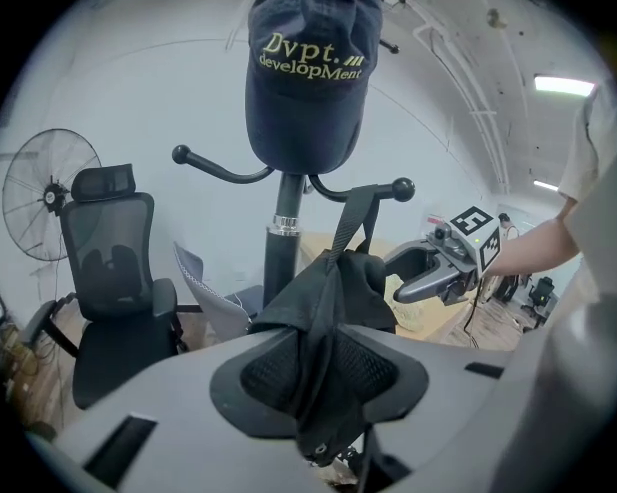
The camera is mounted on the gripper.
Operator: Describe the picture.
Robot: A wide-angle indoor view shows a navy cap and a black strapped item hanging on a dark rack, with a black office chair and a fan on the left and a gripper and a person's arm on the right.
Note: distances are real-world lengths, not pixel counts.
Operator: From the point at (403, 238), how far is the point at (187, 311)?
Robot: around 2.391 m
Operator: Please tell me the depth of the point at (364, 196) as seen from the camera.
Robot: around 0.125 m
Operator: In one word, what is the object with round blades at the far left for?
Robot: Cooling
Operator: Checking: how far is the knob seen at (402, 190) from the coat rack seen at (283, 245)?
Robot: around 0.151 m
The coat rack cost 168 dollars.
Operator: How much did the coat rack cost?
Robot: 168 dollars
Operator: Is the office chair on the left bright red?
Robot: No, the office chair on the left is black.
